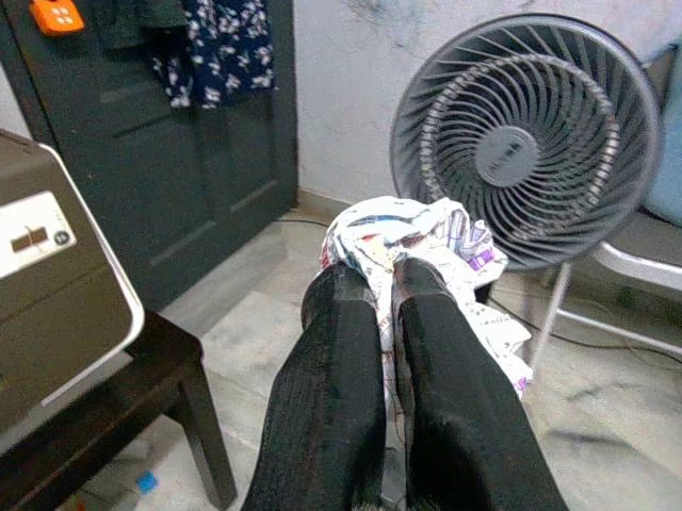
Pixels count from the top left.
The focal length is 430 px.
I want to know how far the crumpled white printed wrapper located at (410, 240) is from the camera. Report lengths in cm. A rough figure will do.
10 cm.

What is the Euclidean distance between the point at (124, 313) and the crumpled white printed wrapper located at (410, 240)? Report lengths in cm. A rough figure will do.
42 cm.

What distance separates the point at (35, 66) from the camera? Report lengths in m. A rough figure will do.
0.74 m.

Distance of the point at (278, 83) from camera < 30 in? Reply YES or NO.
NO.

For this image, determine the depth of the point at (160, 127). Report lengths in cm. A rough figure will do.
100 cm.

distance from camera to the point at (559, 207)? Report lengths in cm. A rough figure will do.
44 cm.

